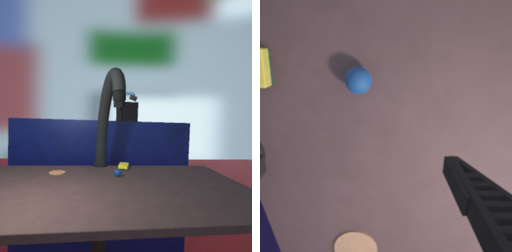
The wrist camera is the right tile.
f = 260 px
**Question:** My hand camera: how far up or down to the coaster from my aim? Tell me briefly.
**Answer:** That's 33 cm down, gripper frame.

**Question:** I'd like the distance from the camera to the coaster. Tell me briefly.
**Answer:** Estimated at 51 cm.

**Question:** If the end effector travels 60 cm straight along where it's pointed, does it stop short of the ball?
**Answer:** No.

